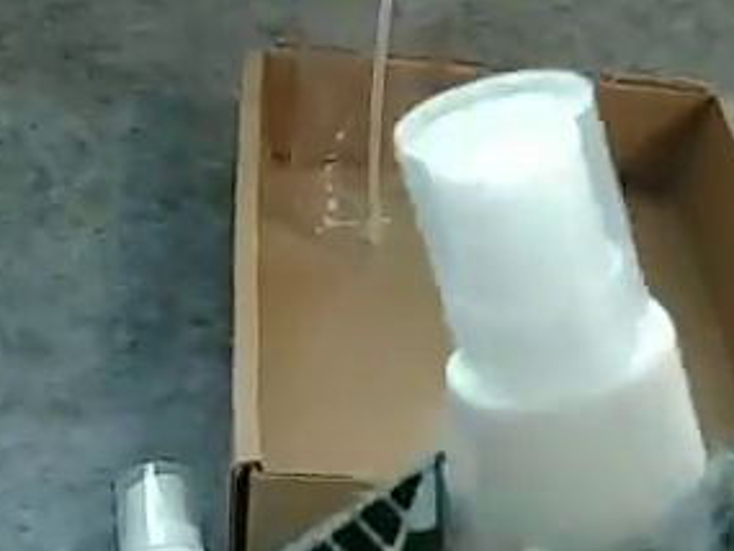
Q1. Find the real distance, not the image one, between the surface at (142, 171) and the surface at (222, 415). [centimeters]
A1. Roughly 10 cm.

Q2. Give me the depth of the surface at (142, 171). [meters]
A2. That's 0.37 m.

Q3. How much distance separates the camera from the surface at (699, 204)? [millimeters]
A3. Looks like 365 mm.

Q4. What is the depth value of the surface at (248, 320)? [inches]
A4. Estimated at 11 in.

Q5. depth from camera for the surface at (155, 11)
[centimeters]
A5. It's 42 cm away.

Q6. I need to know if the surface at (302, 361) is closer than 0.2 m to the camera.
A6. No

